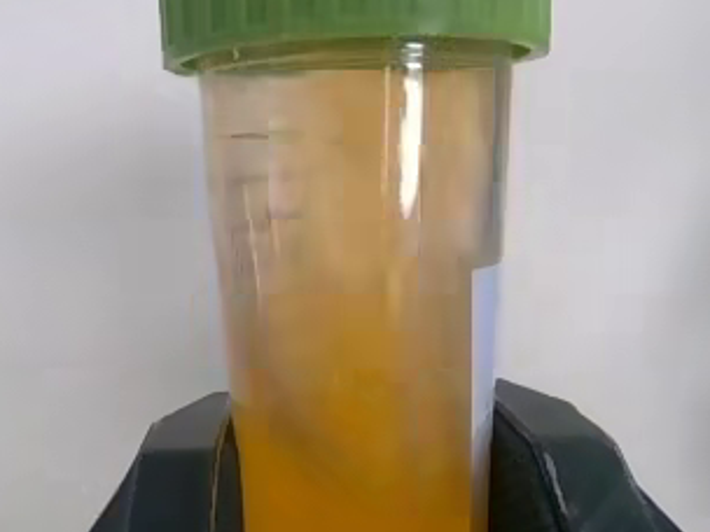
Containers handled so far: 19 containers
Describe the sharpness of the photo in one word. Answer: Blurry
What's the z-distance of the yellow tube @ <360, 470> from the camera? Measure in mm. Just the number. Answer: 76
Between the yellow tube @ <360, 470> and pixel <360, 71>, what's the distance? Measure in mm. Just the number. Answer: 32
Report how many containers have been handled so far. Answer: 19 containers have been handled so far.
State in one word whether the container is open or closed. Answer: Closed
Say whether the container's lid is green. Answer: Yes, the container's lid is green.
